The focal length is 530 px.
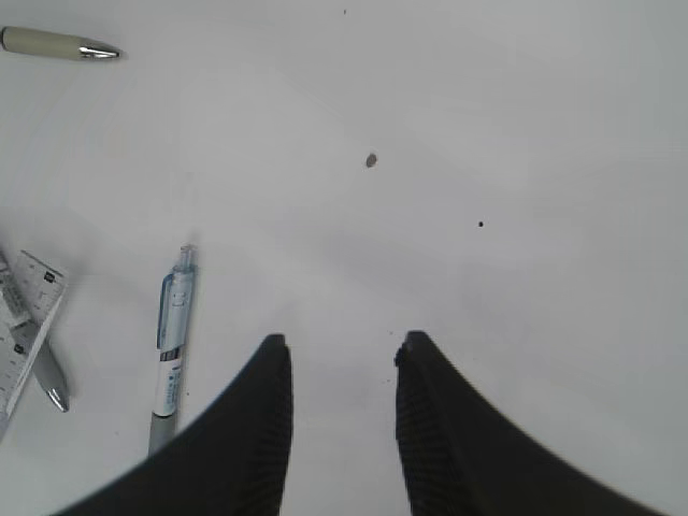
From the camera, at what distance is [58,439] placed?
31.0cm

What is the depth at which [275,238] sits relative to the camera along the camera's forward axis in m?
0.274

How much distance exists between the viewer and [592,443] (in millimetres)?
284

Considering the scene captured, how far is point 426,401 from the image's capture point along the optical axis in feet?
0.289

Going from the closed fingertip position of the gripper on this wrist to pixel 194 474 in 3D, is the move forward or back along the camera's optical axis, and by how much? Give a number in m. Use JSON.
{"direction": "back", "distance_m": 0.053}

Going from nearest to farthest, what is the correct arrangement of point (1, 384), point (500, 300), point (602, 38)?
1. point (602, 38)
2. point (500, 300)
3. point (1, 384)

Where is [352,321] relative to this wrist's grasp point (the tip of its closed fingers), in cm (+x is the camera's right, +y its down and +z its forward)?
(0.4, 2.0, 16.0)

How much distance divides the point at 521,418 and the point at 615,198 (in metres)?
0.124

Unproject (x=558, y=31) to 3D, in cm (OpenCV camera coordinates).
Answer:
(9.7, -9.4, 24.3)

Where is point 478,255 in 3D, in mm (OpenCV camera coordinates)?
(67, 9, 268)

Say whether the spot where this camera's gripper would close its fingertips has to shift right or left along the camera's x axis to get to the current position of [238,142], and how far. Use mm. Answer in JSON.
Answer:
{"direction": "left", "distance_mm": 53}

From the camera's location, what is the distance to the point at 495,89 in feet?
0.823

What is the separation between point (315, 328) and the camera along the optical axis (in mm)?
283

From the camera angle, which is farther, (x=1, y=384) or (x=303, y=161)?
(x=1, y=384)

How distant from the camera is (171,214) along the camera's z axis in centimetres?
27.6

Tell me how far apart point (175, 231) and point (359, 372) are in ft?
0.405

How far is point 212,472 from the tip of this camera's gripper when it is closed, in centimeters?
5.5

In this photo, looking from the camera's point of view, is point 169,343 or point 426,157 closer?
point 426,157

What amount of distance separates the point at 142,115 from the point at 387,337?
170 mm

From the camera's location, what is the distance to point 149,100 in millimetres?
265

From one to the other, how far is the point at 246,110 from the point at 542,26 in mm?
144

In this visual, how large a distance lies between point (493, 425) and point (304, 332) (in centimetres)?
21.0

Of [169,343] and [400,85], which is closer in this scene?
[400,85]

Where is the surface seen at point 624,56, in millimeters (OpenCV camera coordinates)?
(127, -83, 243)

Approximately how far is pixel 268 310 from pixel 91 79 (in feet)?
0.481

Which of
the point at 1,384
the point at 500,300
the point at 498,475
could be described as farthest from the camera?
the point at 1,384

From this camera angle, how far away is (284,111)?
26.1 cm
